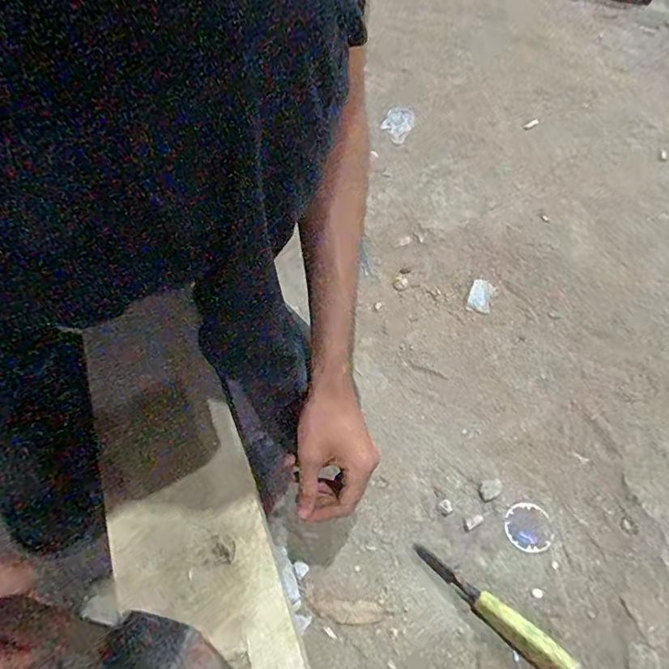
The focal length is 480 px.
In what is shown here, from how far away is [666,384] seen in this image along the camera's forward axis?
24.65 inches

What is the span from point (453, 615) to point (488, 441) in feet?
0.661

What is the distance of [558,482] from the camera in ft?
1.888

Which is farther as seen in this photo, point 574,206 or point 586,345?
point 574,206

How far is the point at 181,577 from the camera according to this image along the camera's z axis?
419mm

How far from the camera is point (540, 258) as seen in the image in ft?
2.424

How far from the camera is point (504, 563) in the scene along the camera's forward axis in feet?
1.764

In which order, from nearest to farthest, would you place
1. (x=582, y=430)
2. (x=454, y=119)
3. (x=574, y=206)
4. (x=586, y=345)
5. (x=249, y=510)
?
(x=249, y=510) < (x=582, y=430) < (x=586, y=345) < (x=574, y=206) < (x=454, y=119)

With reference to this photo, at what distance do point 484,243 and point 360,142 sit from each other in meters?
0.396

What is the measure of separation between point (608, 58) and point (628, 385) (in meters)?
0.774

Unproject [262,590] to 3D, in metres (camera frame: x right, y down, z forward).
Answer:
(-0.061, 0.216, 0.407)

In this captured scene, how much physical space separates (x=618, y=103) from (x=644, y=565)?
83.9 cm

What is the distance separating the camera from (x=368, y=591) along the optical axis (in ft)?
1.707

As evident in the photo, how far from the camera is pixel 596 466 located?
1.900 feet

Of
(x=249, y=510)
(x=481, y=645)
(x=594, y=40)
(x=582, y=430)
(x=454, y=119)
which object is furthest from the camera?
(x=594, y=40)

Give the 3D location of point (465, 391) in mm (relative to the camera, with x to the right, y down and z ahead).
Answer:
(175, 76, 644)

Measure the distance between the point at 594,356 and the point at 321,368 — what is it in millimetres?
418

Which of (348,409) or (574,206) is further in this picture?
(574,206)

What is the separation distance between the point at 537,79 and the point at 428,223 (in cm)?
50.0

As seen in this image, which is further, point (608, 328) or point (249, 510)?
point (608, 328)

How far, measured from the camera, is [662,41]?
112.3cm

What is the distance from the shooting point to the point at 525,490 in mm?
573

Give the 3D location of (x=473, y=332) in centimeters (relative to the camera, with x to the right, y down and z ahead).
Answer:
(19.7, -0.3, 68.5)
